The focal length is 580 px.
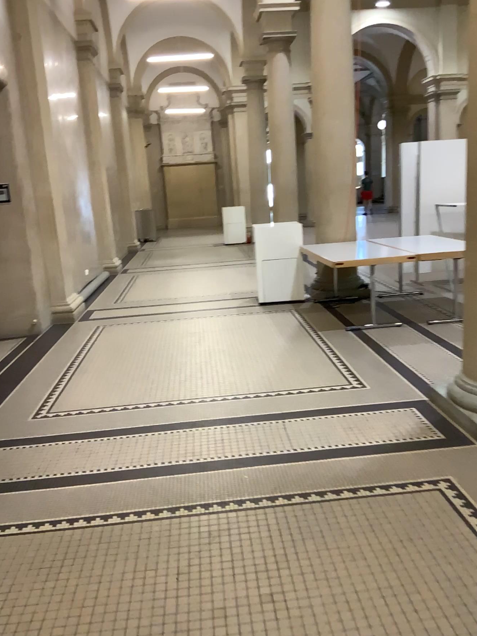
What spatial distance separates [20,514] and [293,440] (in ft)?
5.02

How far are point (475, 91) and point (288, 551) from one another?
255 centimetres

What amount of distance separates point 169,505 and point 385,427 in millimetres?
1446

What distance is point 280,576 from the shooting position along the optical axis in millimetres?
2267

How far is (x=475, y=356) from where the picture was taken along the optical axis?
3423 mm

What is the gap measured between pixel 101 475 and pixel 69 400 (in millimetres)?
1318

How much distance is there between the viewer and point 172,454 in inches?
133

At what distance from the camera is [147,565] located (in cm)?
240

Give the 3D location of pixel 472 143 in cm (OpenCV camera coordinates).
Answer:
(128, -95, 313)

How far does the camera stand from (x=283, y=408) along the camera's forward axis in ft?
12.9

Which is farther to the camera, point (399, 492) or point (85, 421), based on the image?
point (85, 421)

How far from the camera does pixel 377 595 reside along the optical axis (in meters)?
2.12

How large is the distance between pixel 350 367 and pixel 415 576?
8.24 ft

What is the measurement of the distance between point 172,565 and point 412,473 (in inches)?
51.7

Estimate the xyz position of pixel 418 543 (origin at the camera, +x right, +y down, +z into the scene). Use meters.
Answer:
(0.74, 0.93, 2.40)

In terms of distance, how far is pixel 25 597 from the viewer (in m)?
2.25

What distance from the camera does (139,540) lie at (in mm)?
2565

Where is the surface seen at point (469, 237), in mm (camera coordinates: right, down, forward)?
(1334, -462, 3310)

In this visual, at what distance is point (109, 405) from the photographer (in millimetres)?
4200
